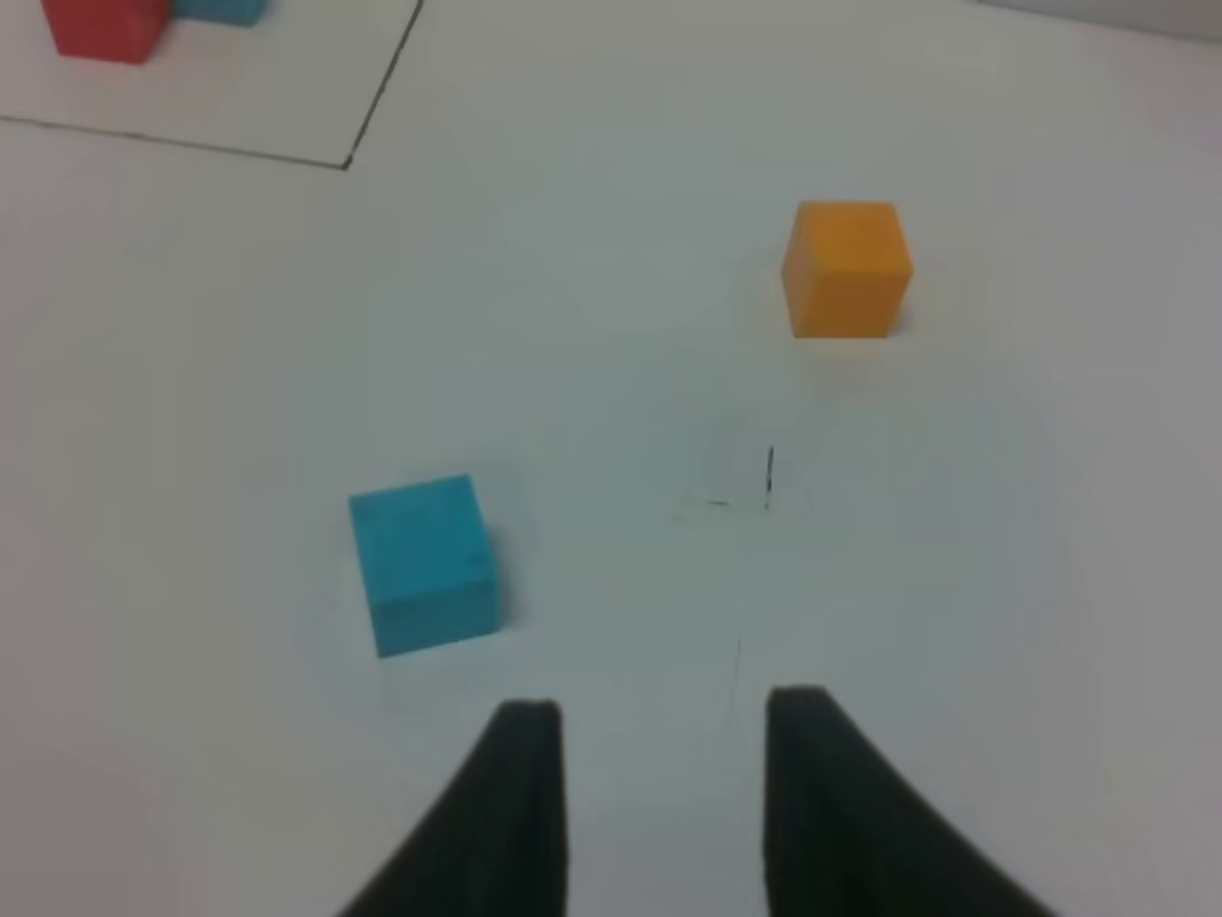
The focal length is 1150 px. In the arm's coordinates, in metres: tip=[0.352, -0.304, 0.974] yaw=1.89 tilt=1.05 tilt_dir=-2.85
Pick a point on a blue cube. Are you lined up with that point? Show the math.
Blue cube: at (424, 562)
Where the gripper would land if lowered straight down: below the picture
Offset right in the picture: about -0.053 m
Offset up in the picture: about 0.148 m
Picture right, in the arm's axes = (cos(yaw), sin(yaw)) = (cos(1.89), sin(1.89)) = (-0.314, 0.949)
Picture up, in the arm's axes = (-sin(yaw), cos(yaw)) = (-0.949, -0.314)
Move = offset right * picture right + offset up * picture up = -0.053 * (-0.314, 0.949) + 0.148 * (-0.949, -0.314) = (-0.124, -0.097) m
Goal = tip + move = (0.352, -0.304) + (-0.124, -0.097) = (0.228, -0.401) m
Length of the move = sqrt((-0.124)^2 + (-0.097)^2) = 0.157 m
Lined up (within 0.02 m)? 0.157 >= 0.02, so no
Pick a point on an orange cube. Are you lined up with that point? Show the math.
Orange cube: at (846, 270)
Where the gripper would land if lowered straight down: below the picture
Offset right in the picture: about 0.098 m
Offset up in the picture: about 0.287 m
Picture right, in the arm's axes = (cos(yaw), sin(yaw)) = (cos(1.89), sin(1.89)) = (-0.314, 0.949)
Picture up, in the arm's axes = (-sin(yaw), cos(yaw)) = (-0.949, -0.314)
Move = offset right * picture right + offset up * picture up = 0.098 * (-0.314, 0.949) + 0.287 * (-0.949, -0.314) = (-0.303, 0.003) m
Goal = tip + move = (0.352, -0.304) + (-0.303, 0.003) = (0.049, -0.301) m
Length of the move = sqrt((-0.303)^2 + 0.003^2) = 0.303 m
Lined up (within 0.02 m)? 0.303 >= 0.02, so no
